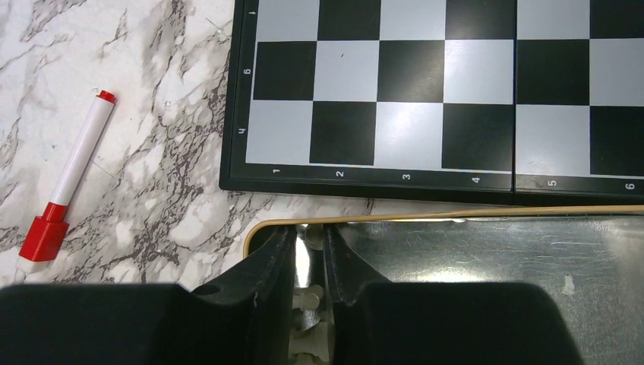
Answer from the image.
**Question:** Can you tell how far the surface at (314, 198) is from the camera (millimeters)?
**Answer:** 177

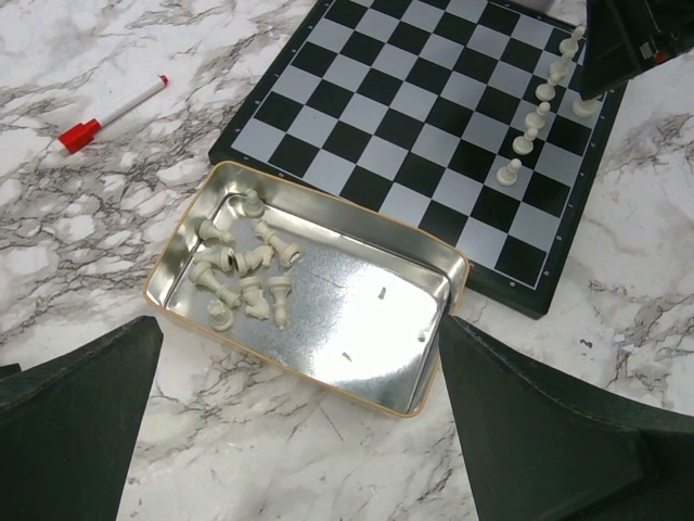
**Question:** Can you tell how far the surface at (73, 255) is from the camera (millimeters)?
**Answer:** 346

